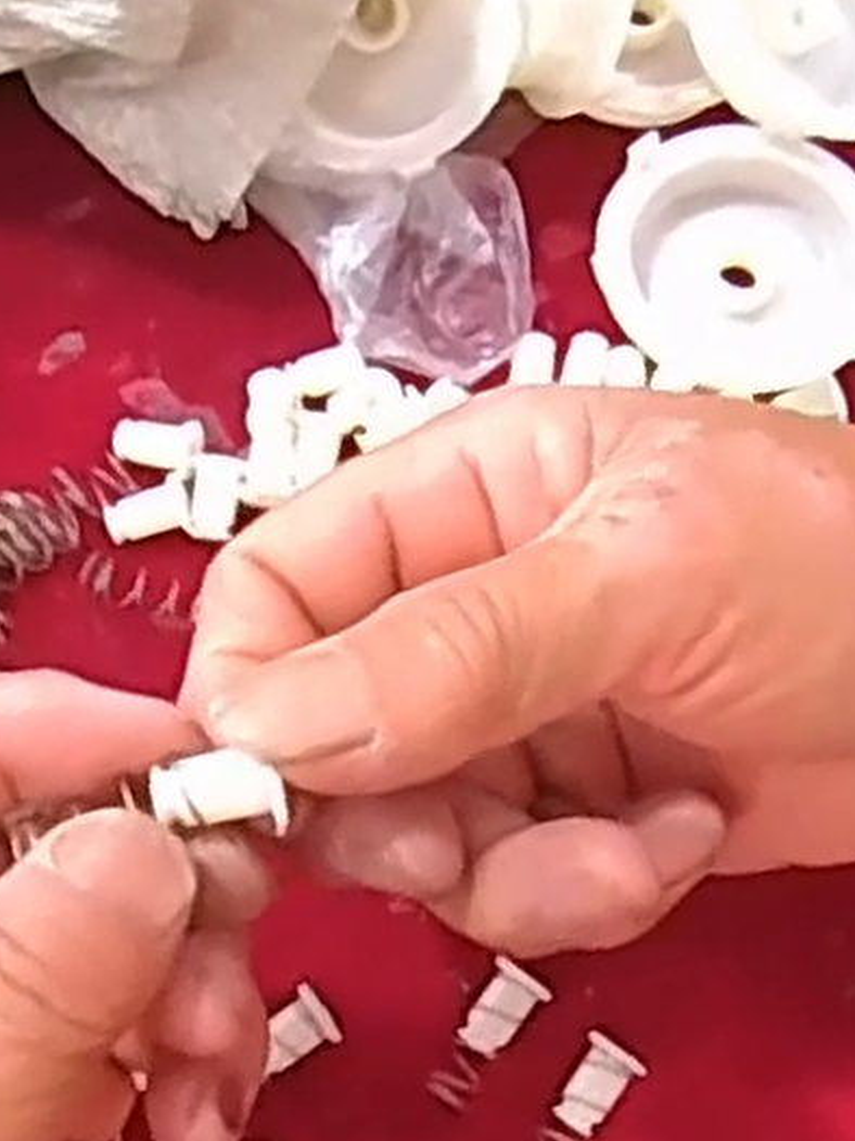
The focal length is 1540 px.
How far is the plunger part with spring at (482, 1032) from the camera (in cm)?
26.8
